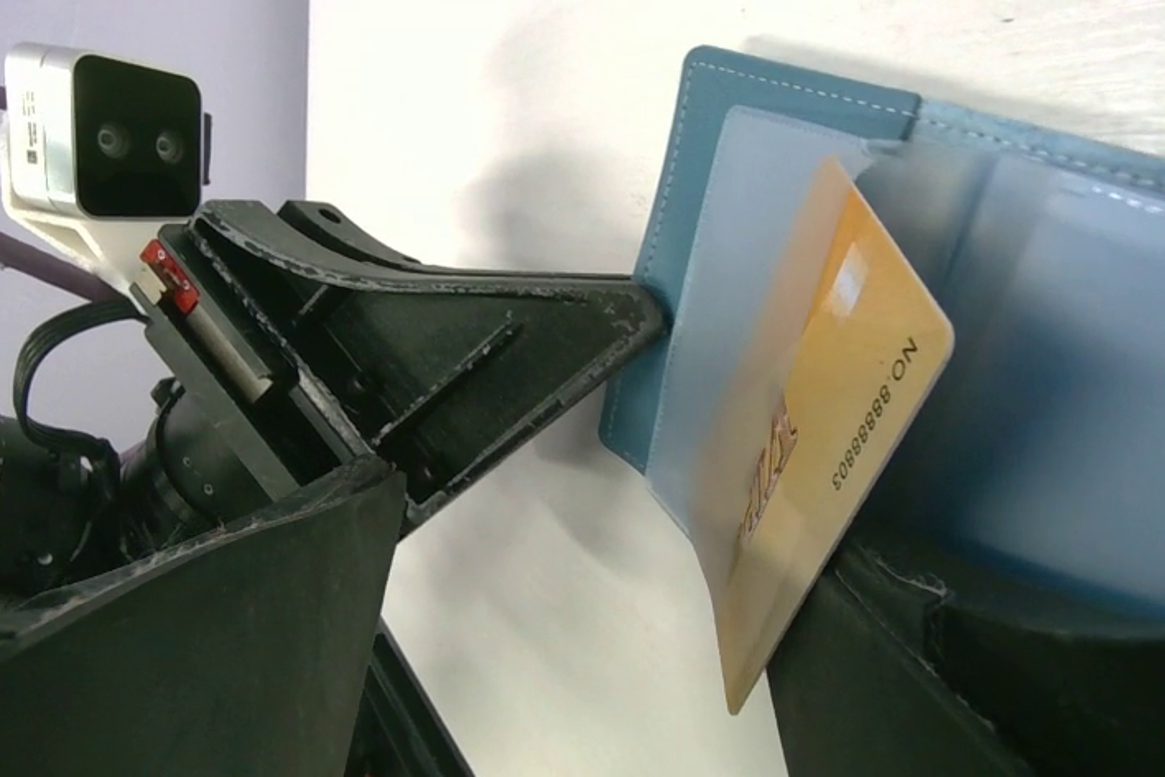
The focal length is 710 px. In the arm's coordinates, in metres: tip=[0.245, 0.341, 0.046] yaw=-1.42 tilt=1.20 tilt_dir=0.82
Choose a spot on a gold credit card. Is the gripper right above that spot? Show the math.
Gold credit card: pixel (872, 349)
Where the gripper would land: (697, 465)
Error right in the image ≈ 0.068 m
Error up in the image ≈ 0.027 m
Image right, in the arm's axes = (cos(yaw), sin(yaw)) = (cos(-1.42), sin(-1.42)) = (0.150, -0.989)
Image up, in the arm's axes = (-sin(yaw), cos(yaw)) = (0.989, 0.150)
Move = error right · image right + error up · image up = 0.068 · (0.150, -0.989) + 0.027 · (0.989, 0.150) = (0.037, -0.063) m
New position = tip + move = (0.245, 0.341) + (0.037, -0.063) = (0.282, 0.278) m
Distance to move = √(0.037² + (-0.063)²) = 0.073 m
Lined up (within 0.02 m)? 0.073 ≥ 0.02, so no
